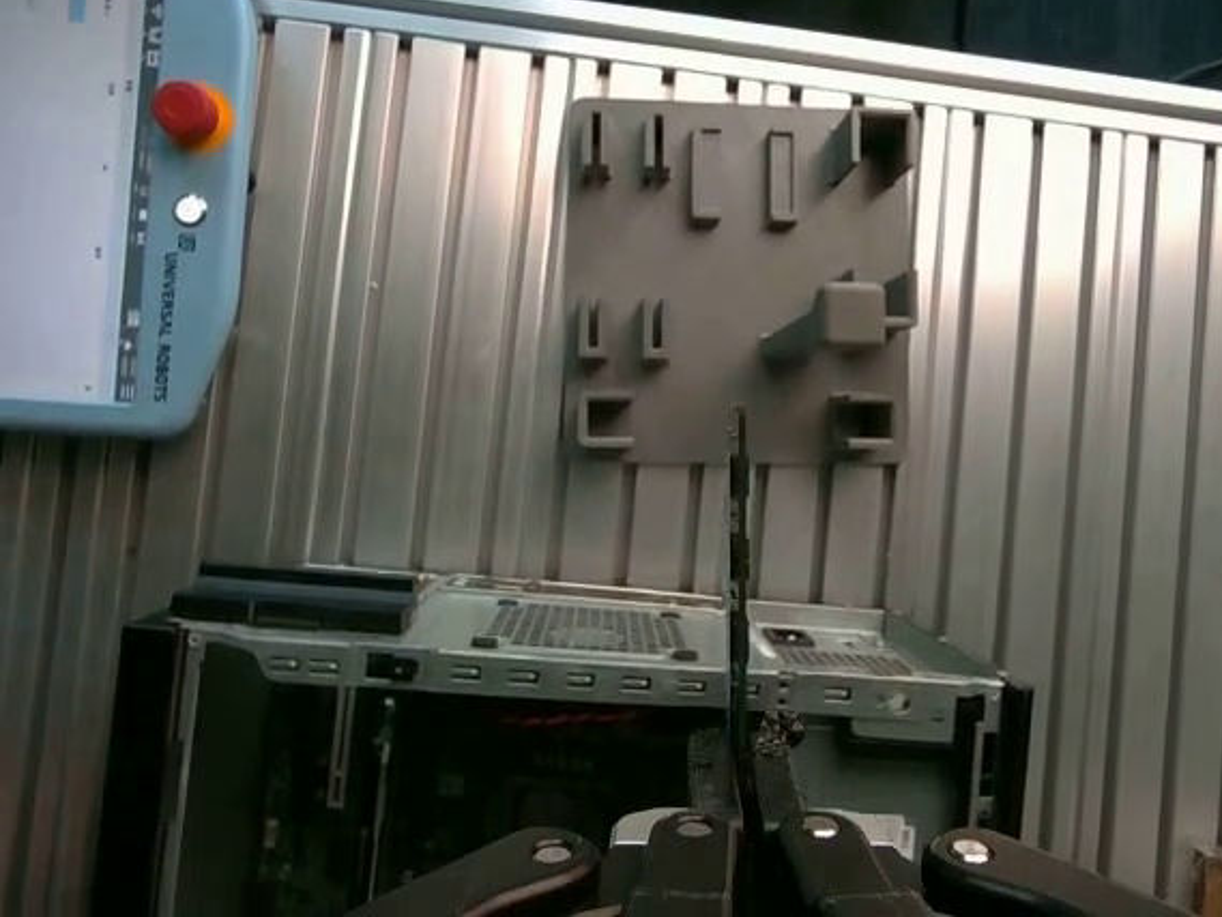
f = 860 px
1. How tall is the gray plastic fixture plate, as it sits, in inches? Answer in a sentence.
The gray plastic fixture plate rises 5.7 inches from the table.
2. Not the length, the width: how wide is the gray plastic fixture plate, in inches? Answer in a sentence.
From the image, the width of the gray plastic fixture plate is estimated at 8.0 inches.
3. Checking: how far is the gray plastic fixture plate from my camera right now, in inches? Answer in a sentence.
The picture puts the gray plastic fixture plate at a depth of 20.1 inches.
